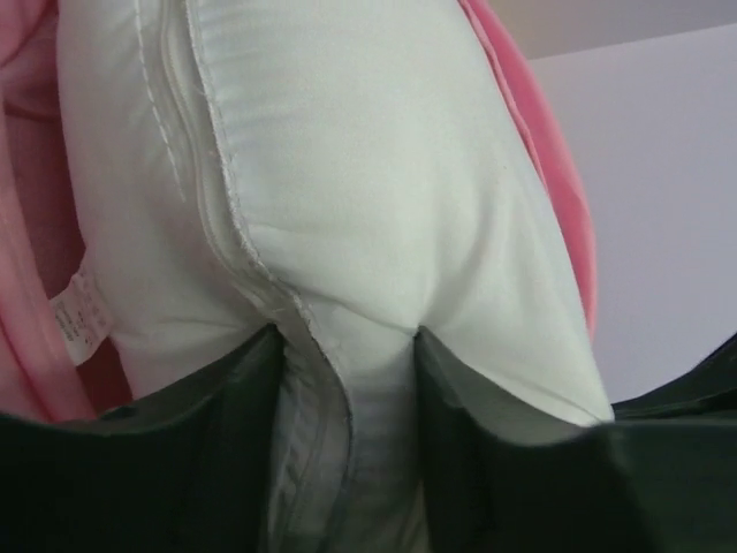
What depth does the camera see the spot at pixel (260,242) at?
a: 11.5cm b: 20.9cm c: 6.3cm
a: 11.5cm
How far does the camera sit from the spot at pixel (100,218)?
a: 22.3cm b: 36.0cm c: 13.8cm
c: 13.8cm
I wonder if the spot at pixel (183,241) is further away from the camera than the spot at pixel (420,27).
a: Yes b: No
b: No
